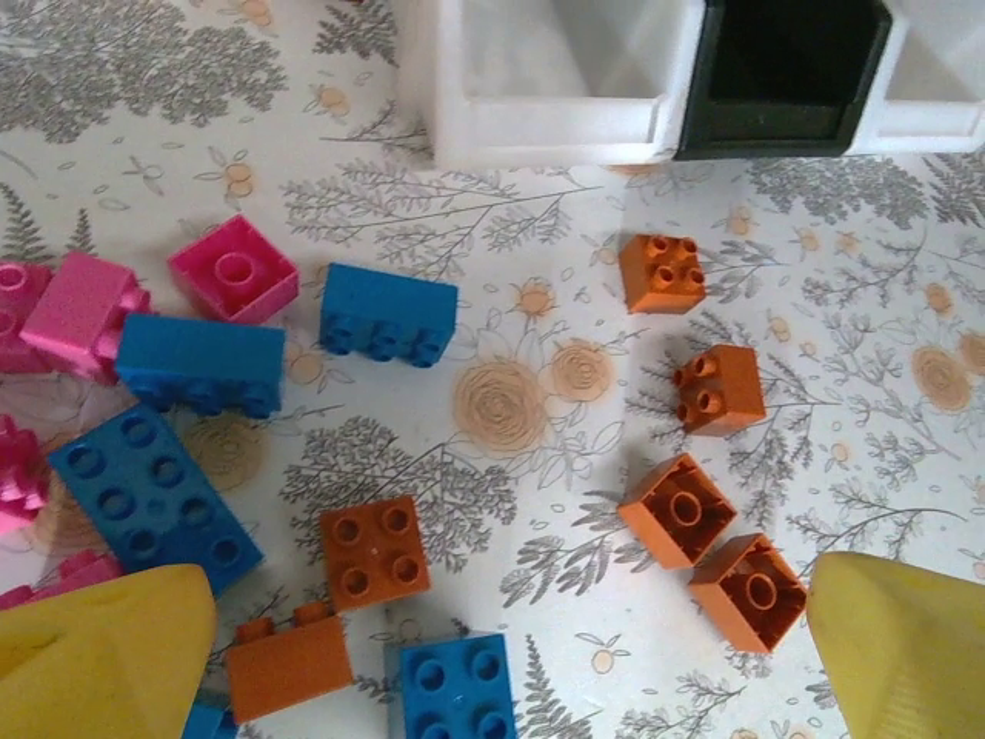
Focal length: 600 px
Input: need to line up on the orange brick @ (747, 588), how much each way
a: left: 9.2 centimetres and down: 10.0 centimetres
b: left: 9.2 centimetres and up: 10.0 centimetres
c: right: 9.2 centimetres and down: 10.0 centimetres
d: right: 9.2 centimetres and up: 10.0 centimetres
Output: c: right: 9.2 centimetres and down: 10.0 centimetres
Input: How far sideways, vertically and forward or back is the pink lego @ (231, 273) from the tool tip?
a: right: 9.9 centimetres, up: 0.9 centimetres and forward: 14.0 centimetres
b: left: 9.9 centimetres, up: 0.9 centimetres and forward: 14.0 centimetres
Output: b: left: 9.9 centimetres, up: 0.9 centimetres and forward: 14.0 centimetres
Input: distance gripper fingertips→the blue lego @ (385, 316)?
a: 13.6 centimetres
b: 6.8 centimetres
Output: a: 13.6 centimetres
Input: Which direction, left or right, aligns the end effector with the blue brick @ (131, 476)?
a: right
b: left
Output: b: left
Input: How much further along its pointing direction must the tool tip go to reach the level of the orange brick @ (747, 588)?
a: 9.7 centimetres
b: 5.5 centimetres
Output: a: 9.7 centimetres
Input: What's the along-axis gap between the gripper tips and the blue brick @ (131, 476)?
a: 17.4 centimetres
b: 7.9 centimetres
c: 38.2 centimetres
Output: b: 7.9 centimetres
